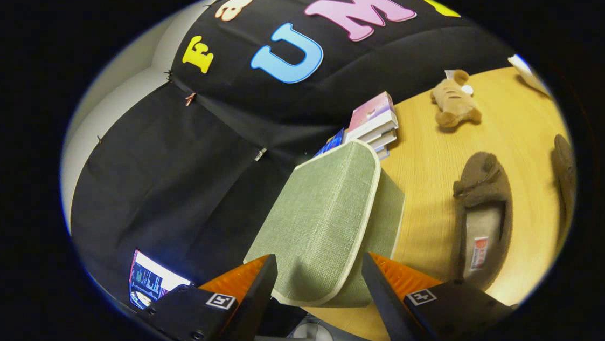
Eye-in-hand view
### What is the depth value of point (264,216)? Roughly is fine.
approx. 40 inches

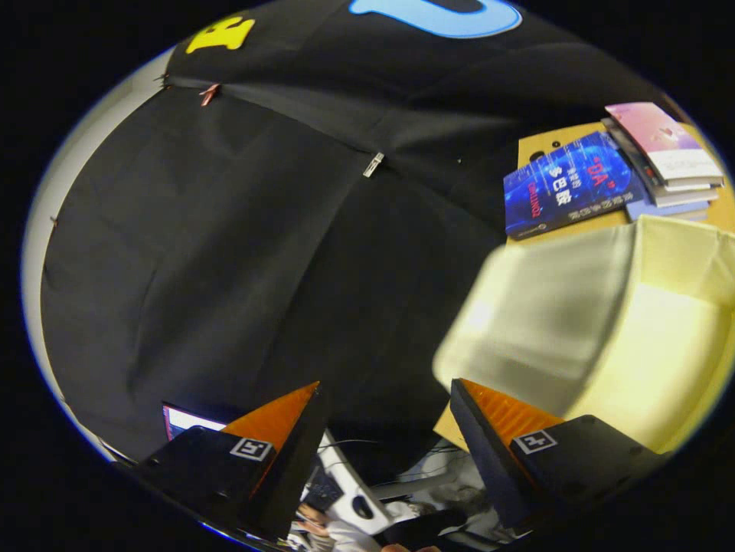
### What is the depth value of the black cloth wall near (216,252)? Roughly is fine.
approx. 24 inches

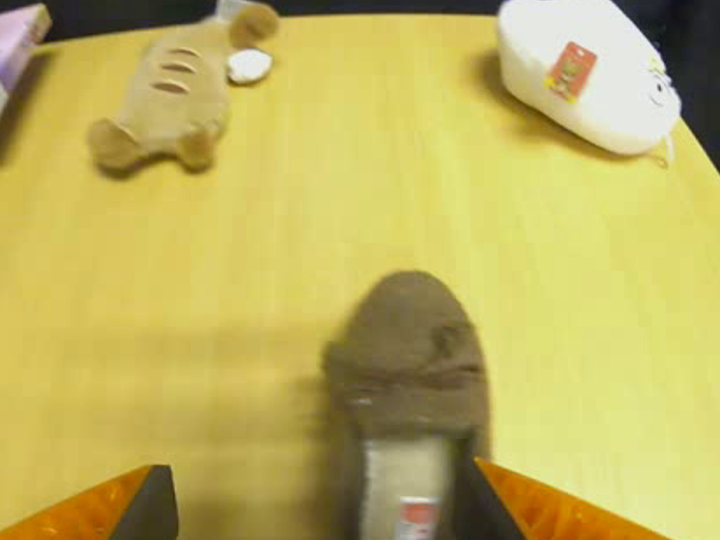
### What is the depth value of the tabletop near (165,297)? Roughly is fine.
approx. 16 inches

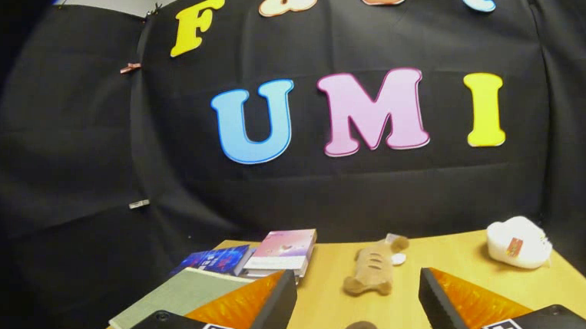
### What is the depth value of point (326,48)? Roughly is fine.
approx. 31 inches

